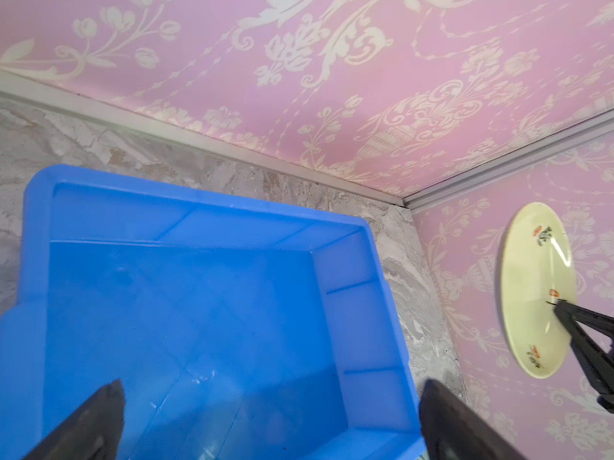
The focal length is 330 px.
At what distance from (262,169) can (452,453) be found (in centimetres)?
41.9

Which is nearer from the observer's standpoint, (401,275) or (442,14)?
(442,14)

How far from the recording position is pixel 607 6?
39.1 centimetres

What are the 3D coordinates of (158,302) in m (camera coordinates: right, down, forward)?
(-0.136, 0.061, 0.285)

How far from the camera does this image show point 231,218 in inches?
11.37

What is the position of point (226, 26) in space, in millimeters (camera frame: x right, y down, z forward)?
(-75, -177, 287)

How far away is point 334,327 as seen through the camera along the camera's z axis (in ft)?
1.464

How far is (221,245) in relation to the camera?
13.83 inches

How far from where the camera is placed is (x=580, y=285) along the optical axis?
67.9 centimetres

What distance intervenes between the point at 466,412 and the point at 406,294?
2.006 ft

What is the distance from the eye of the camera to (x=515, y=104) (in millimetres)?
546

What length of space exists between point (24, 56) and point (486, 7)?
0.451 metres

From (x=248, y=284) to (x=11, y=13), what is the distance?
0.311 metres

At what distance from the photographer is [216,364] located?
0.311m

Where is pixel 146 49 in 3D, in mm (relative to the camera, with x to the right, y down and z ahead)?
(-152, -160, 285)

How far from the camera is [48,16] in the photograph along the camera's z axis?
235 millimetres

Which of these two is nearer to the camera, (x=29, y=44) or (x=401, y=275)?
(x=29, y=44)

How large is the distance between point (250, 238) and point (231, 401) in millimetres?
151

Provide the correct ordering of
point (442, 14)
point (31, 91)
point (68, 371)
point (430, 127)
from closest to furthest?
point (68, 371) → point (31, 91) → point (442, 14) → point (430, 127)

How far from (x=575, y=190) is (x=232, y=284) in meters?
0.698

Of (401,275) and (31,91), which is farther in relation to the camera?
(401,275)

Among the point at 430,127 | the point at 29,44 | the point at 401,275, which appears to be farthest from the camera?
the point at 401,275

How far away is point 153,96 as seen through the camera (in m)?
0.338
